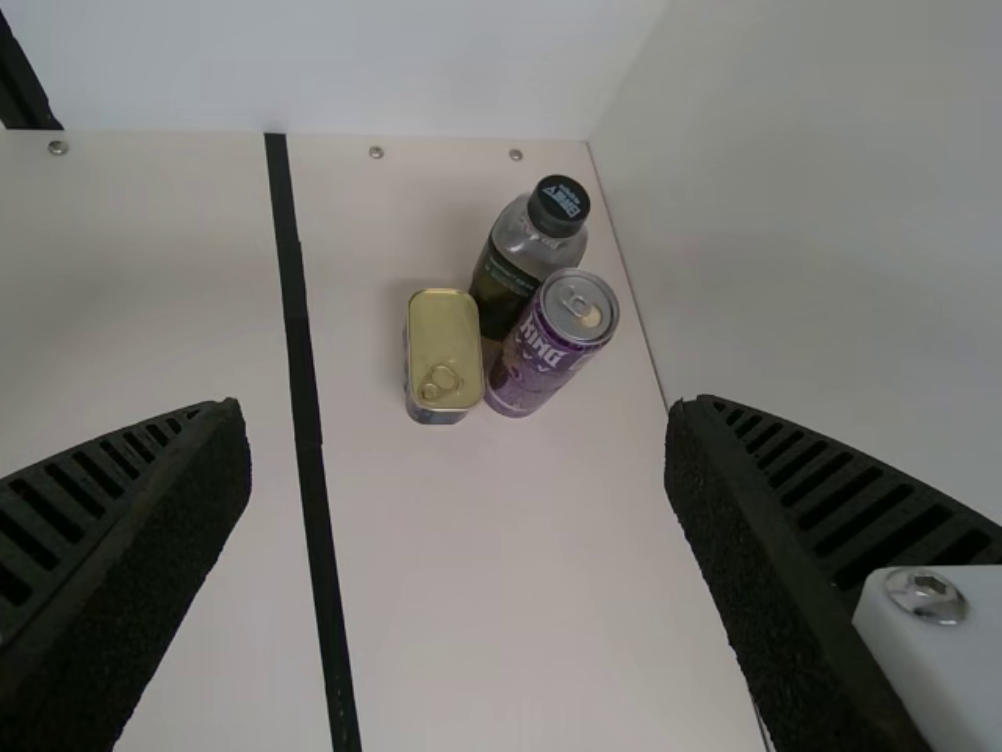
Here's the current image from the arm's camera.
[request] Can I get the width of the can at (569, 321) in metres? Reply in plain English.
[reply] The width of the can at (569, 321) is 0.052 m.
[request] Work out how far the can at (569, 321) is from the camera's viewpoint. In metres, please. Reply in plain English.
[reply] The can at (569, 321) has a depth from the camera of 0.388 m.
